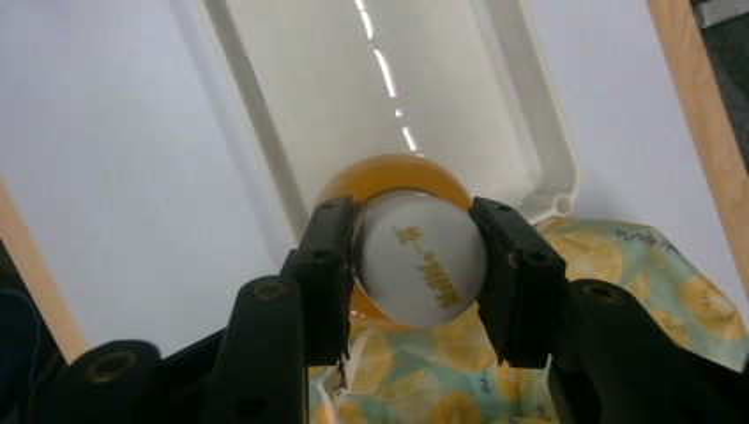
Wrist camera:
How wide does the hand have to open to take the white bottle cap located at (x=419, y=251), in cm? Roughly is fine. Tell me briefly.
Around 3cm across.
Which is the more distant of the white bottle cap located at (x=419, y=251) and the fruit cloth located at (x=461, y=394)? Answer in a sentence.
The fruit cloth is deeper.
Depth reading at the white tray located at (x=370, y=78), in cm? Roughly is fine. Answer in a sentence.
I'd say 28cm.
